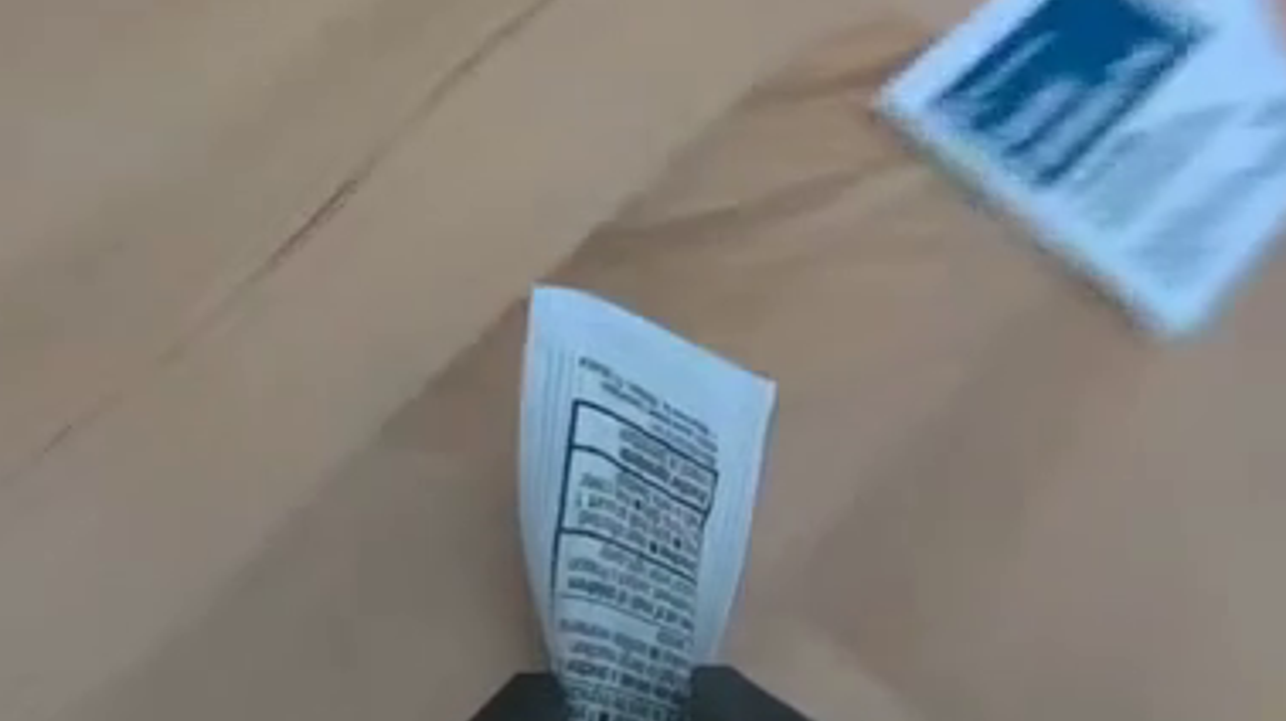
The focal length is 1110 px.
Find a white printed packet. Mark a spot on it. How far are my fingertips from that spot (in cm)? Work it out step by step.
Where the fingertips would meet: at (631, 713), depth: about 10.9 cm
White printed packet: at (1090, 107), depth: about 14.8 cm
Ahead = object depth - fingertip depth = 14.8 - 10.9 = 3.9 cm
Right of the fingertips: about 6.6 cm
Down from the fingertips: about -7.5 cm
Total distance = sqrt(ahead^2 + right^2 + down^2) = sqrt(3.9^2 + 6.6^2 + (-7.5)^2) = 10.7 cm
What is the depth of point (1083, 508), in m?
0.129
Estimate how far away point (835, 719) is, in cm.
11.9
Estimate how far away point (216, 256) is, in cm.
13.3
